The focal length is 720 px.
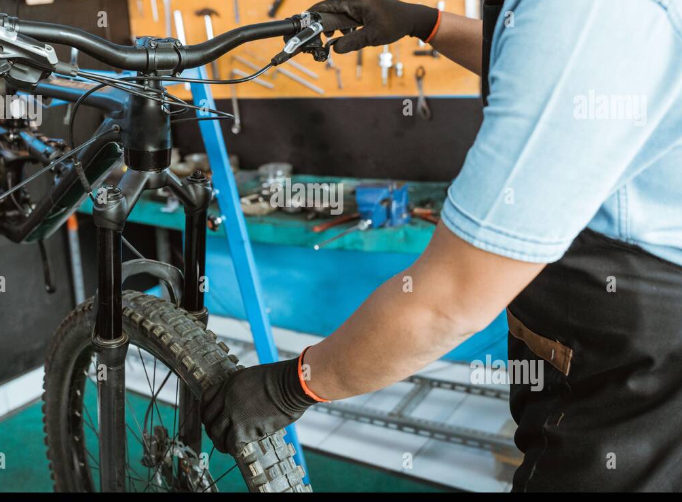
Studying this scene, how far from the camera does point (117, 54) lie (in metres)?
0.89

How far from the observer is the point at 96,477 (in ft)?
8.08

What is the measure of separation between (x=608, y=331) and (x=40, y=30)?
78 centimetres

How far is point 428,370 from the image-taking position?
9.77 ft

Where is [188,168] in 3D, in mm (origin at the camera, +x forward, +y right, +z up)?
(2973, -638, 346)

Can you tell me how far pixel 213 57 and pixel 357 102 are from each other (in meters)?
1.93

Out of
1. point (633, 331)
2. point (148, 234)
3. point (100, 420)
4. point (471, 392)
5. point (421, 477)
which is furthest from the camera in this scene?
point (148, 234)

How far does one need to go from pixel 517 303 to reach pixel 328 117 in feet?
6.86

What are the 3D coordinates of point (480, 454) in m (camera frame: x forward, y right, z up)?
(2.45, 0.46, -0.68)

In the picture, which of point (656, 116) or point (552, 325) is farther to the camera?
point (552, 325)

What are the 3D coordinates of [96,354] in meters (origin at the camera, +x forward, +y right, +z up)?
(1.29, -0.44, -0.19)

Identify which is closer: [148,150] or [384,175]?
[148,150]

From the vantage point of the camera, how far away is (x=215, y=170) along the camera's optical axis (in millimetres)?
1841

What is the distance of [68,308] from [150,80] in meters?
2.45

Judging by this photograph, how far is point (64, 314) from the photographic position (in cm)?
308

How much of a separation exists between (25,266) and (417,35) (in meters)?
2.13

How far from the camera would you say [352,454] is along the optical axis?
250 cm

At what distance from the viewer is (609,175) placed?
68 cm

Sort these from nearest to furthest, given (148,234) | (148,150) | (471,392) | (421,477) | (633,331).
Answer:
(633,331), (148,150), (421,477), (471,392), (148,234)

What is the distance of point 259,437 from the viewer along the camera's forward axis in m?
0.99

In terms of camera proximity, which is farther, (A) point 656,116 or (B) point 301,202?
(B) point 301,202

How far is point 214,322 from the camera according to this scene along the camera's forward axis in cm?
352

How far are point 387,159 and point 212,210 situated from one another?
0.74 metres
